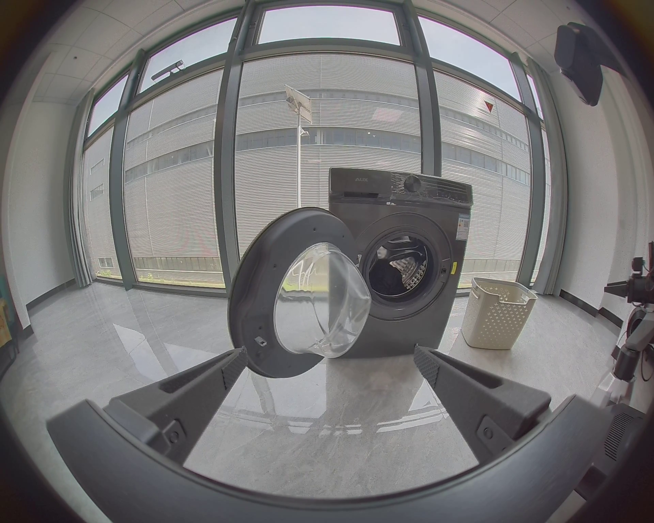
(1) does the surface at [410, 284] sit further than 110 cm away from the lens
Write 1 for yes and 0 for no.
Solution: 0
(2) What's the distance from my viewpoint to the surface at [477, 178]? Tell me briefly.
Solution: Somewhere near 105.9 cm.
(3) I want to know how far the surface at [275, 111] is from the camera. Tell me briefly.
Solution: That's 100.5 cm.
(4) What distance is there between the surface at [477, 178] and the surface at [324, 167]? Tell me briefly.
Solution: About 121.1 cm, straight-line.
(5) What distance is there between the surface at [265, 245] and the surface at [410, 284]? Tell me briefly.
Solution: Straight line: 67.9 cm.
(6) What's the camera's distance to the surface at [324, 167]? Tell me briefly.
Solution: Looks like 112.9 cm.
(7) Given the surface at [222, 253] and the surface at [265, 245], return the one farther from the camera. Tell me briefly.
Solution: The surface at [222, 253], by depth.
